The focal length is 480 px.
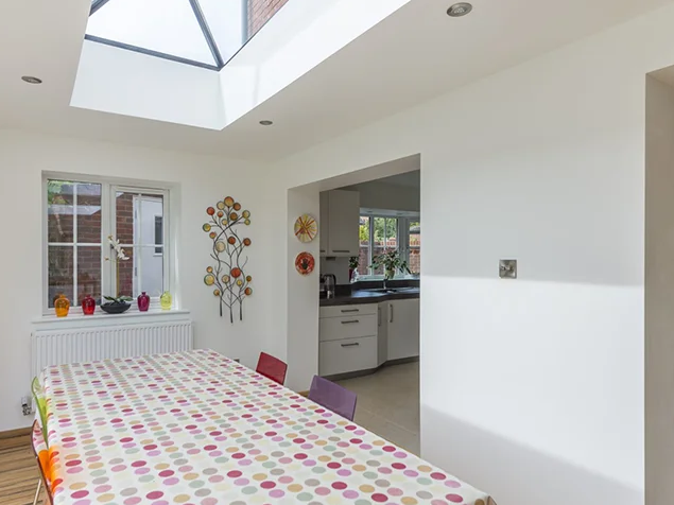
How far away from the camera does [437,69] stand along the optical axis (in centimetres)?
233

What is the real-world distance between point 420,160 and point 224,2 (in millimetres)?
1593

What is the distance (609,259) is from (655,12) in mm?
943

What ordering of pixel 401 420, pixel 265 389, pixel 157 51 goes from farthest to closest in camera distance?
pixel 401 420 → pixel 157 51 → pixel 265 389

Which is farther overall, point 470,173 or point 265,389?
point 470,173

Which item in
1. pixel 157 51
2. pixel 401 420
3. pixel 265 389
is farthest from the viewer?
pixel 401 420

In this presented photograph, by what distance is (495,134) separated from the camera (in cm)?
243

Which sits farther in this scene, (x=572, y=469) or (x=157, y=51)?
(x=157, y=51)

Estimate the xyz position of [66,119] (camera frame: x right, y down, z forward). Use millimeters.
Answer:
(-1851, -910, 3081)

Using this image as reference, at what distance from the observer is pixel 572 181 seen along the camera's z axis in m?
2.11

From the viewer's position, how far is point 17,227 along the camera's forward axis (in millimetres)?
3369

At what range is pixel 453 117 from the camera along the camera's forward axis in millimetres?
2646

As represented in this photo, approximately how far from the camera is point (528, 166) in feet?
7.48

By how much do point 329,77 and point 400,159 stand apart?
84cm

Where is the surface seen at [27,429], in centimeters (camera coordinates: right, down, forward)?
(-230, 130, 344)

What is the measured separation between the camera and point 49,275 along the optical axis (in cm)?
369

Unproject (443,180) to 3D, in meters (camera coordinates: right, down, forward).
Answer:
(0.58, -0.41, 2.71)

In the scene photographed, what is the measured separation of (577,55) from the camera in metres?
2.07

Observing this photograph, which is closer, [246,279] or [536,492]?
[536,492]

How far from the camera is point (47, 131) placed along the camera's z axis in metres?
3.38

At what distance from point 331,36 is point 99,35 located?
1626 mm

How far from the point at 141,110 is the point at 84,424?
6.94 feet

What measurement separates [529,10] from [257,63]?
162cm
